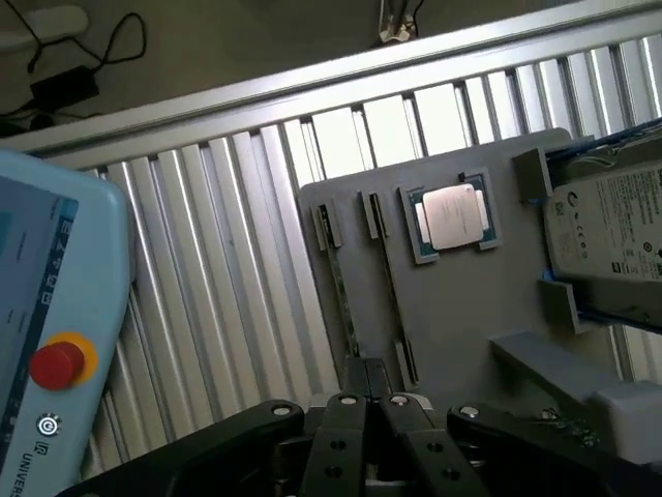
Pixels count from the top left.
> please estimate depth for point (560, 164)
264 millimetres
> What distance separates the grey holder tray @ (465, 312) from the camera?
306 millimetres
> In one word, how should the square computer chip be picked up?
Gently
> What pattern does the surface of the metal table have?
Parallel ridges and grooves
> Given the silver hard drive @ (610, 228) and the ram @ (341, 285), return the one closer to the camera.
the silver hard drive
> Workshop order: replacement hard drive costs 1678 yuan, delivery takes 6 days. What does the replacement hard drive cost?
1678 yuan
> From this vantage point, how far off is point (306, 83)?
308 millimetres
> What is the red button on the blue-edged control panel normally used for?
Emergency stopping the robot
